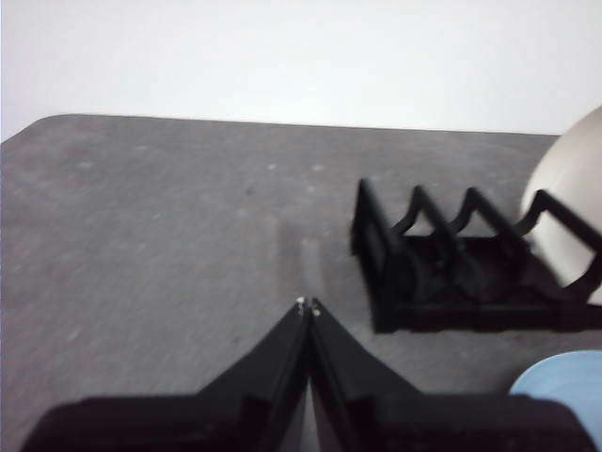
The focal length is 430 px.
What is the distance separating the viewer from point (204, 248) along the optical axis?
406mm

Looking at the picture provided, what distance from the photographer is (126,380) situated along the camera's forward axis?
0.896 feet

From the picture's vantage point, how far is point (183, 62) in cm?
69.6

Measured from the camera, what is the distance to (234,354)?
11.77 inches

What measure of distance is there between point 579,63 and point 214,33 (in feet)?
2.093

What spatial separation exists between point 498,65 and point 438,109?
0.393 ft

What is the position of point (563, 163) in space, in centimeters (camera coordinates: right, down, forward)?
(25.2, -6.2, 42.3)

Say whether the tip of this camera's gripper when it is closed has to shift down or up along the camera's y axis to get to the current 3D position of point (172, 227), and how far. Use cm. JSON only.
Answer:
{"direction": "up", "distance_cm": 2.6}

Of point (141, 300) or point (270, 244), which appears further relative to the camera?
point (270, 244)

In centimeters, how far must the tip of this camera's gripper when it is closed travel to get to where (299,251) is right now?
28.2

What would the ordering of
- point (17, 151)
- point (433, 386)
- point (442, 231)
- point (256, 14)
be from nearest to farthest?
point (433, 386)
point (442, 231)
point (17, 151)
point (256, 14)

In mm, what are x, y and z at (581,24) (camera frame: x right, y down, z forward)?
(468, -347, 729)

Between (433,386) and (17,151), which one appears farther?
(17,151)

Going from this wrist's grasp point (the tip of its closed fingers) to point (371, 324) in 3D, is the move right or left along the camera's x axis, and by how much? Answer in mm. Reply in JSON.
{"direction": "right", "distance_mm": 50}

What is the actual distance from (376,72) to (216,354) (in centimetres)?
59.1

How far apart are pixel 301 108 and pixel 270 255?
0.423m

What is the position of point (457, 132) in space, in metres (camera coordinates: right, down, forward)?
(0.274, -0.173, 0.786)

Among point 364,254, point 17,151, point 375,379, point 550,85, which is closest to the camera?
point 375,379

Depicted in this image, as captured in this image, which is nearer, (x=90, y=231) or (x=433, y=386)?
(x=433, y=386)

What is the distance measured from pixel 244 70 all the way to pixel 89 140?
266 millimetres

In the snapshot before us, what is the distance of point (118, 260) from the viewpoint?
0.379m

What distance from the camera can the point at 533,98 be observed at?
788mm

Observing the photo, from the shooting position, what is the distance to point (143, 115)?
731 millimetres

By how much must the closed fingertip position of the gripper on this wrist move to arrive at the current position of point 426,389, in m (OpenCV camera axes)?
(0.080, 0.082, 0.155)

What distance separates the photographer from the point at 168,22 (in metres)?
0.666

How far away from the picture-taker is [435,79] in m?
0.752

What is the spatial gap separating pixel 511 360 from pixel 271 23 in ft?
1.949
